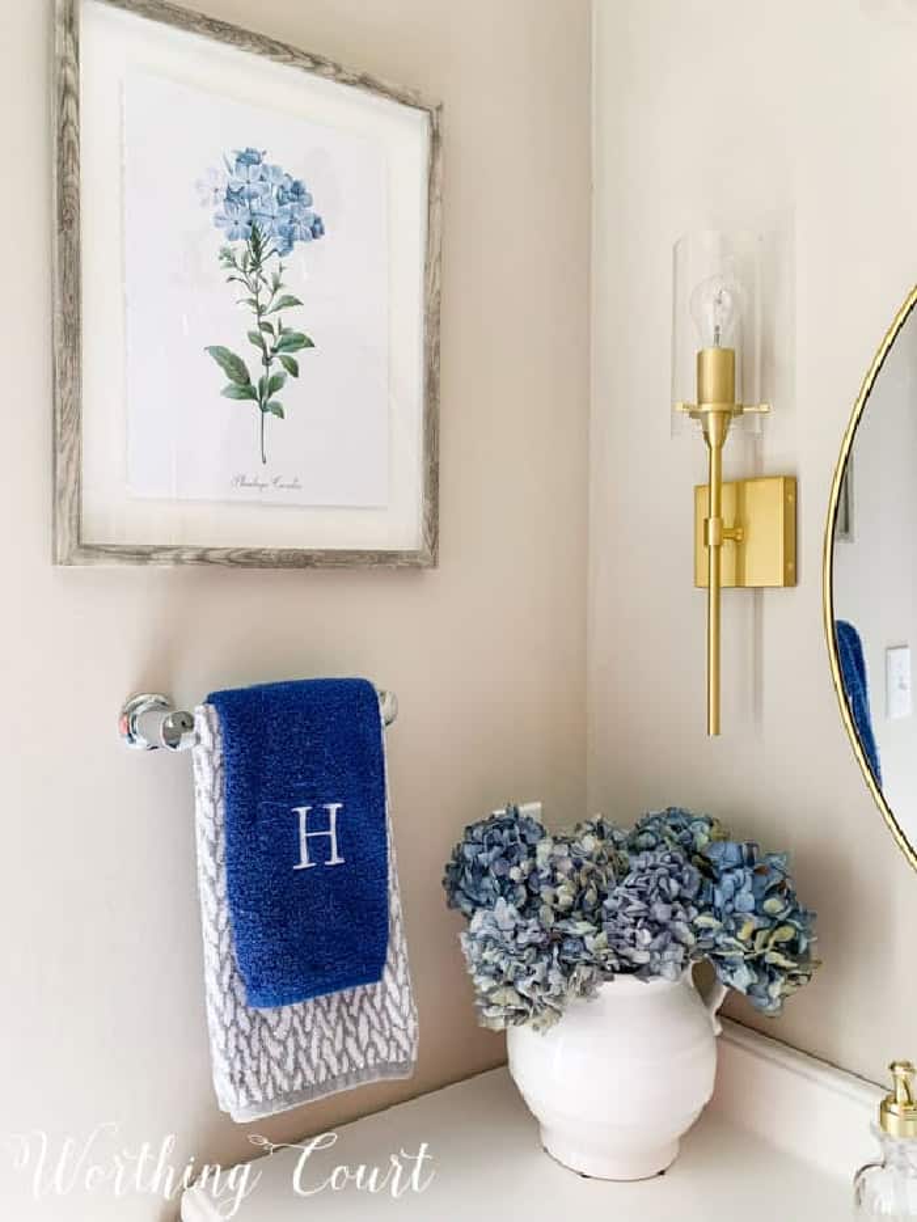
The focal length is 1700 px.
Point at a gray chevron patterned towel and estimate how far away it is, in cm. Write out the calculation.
Pixel: (299, 1031)
Edge pixels: (197, 713), (334, 1090)
Apparent span = sqrt((334 - 197)**2 + (1090 - 713)**2) = 401 px
Real span ~ 35.1 cm
Depth = focal length * real span / apparent span = 1700 * 35.1 / 401 = 148.8 cm
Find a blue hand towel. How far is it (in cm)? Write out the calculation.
Pixel: (304, 836)
Edge pixels: (301, 681), (309, 998)
Apparent span = sqrt((309 - 301)**2 + (998 - 681)**2) = 317 px
Real span ~ 28.0 cm
Depth = focal length * real span / apparent span = 1700 * 28.0 / 317 = 150.2 cm
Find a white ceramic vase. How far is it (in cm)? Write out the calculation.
Pixel: (620, 1074)
Edge pixels: (544, 1145), (719, 985)
Apparent span = sqrt((719 - 544)**2 + (1145 - 985)**2) = 237 px
Real span ~ 21.0 cm
Depth = focal length * real span / apparent span = 1700 * 21.0 / 237 = 150.6 cm
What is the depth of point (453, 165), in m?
1.694
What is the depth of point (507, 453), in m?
1.748
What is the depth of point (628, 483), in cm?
177.5
